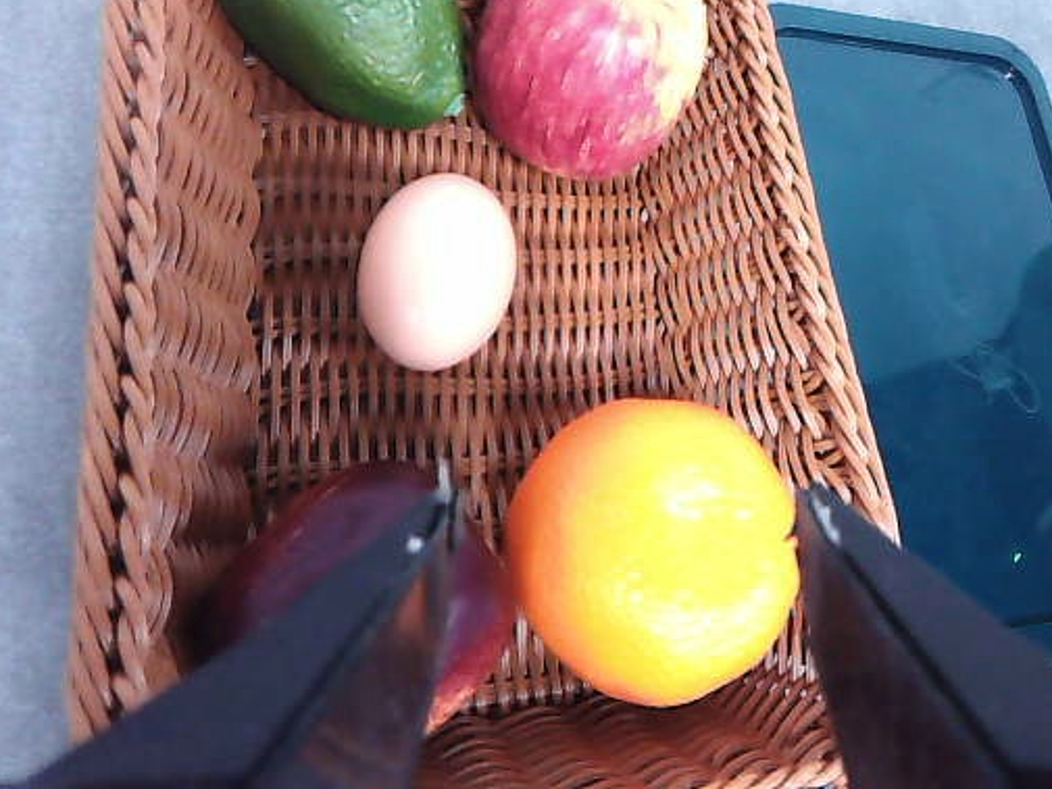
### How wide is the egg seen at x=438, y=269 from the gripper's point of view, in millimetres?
around 43 mm

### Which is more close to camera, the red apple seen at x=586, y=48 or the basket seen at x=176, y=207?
the basket

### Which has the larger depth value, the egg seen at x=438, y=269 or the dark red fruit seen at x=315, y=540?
the egg

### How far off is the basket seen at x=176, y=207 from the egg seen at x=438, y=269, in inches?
around 2.6 in

